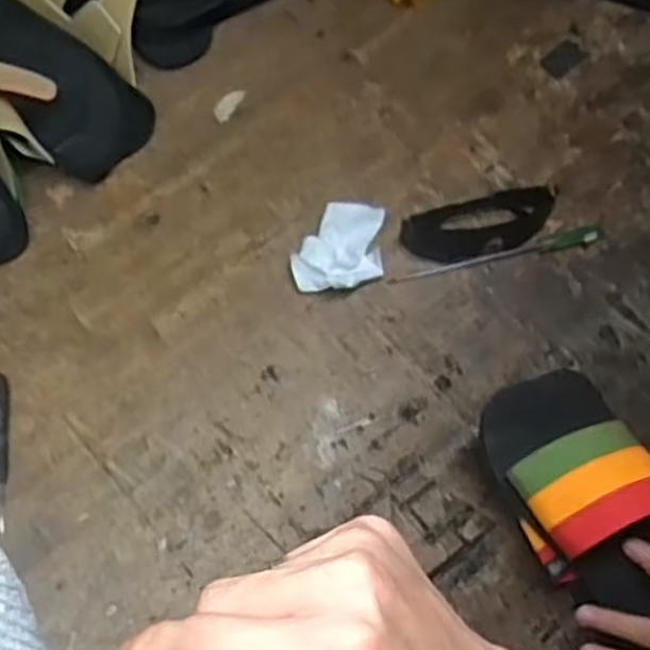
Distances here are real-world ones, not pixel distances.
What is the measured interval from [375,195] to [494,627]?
399 mm

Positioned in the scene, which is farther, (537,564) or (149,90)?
(149,90)

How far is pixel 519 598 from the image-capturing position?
650mm

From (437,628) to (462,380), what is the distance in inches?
19.63

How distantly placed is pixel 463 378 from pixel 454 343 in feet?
0.110

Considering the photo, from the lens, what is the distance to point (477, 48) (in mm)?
878

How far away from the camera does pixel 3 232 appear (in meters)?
0.702

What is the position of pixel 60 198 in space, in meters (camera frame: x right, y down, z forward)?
(-0.246, -0.117, 0.744)

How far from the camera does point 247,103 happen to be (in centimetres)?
81.4

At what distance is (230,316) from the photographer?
718mm

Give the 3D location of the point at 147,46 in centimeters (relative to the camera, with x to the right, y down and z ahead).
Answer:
(-16.8, -25.7, 77.8)

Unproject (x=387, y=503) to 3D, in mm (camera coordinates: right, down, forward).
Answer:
(52, 149, 668)

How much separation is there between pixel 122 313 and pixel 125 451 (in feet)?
0.419

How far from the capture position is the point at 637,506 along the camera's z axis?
0.609 m

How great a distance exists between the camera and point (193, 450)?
0.664 m

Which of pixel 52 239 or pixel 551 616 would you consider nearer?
pixel 551 616

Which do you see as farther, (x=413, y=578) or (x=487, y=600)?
(x=487, y=600)

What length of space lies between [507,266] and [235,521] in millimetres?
341

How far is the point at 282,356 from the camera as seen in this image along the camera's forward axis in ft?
2.326

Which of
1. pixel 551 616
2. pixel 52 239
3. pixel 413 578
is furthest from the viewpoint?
pixel 52 239

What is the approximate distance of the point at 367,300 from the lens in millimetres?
743

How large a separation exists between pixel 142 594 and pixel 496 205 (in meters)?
0.469

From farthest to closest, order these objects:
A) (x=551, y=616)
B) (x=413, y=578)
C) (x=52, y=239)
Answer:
(x=52, y=239), (x=551, y=616), (x=413, y=578)
